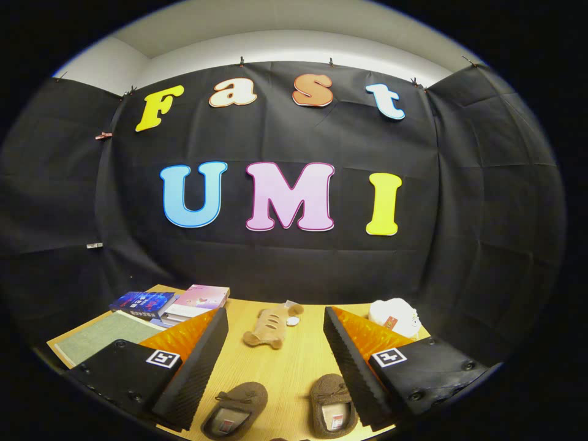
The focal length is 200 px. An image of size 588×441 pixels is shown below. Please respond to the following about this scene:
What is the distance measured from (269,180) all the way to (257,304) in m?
0.576

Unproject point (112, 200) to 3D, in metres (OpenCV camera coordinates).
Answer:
(-0.991, -0.143, 0.763)

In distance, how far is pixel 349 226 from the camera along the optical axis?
2.677ft

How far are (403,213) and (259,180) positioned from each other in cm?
65.3

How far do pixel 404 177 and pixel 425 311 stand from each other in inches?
31.30

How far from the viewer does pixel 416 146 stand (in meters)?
0.799

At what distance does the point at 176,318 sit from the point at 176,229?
49.5 centimetres

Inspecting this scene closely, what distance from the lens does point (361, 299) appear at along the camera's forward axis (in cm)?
84.1

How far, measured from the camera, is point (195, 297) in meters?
0.566

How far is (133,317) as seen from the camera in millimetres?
302

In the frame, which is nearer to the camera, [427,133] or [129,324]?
[129,324]

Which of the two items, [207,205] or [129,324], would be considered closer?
[129,324]

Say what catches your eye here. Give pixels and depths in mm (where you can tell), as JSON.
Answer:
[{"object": "tan plush toy", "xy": [269, 326], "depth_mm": 487}, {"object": "green mat", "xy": [103, 342]}, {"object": "wooden table", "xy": [275, 362], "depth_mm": 389}, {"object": "white plush", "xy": [395, 316], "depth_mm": 425}]

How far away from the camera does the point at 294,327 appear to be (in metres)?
0.567

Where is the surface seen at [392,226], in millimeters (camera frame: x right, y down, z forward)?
(444, 29, 825)

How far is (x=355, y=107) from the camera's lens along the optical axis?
2.555 feet

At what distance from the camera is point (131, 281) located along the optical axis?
0.833 metres

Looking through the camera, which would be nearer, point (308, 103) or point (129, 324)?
point (129, 324)
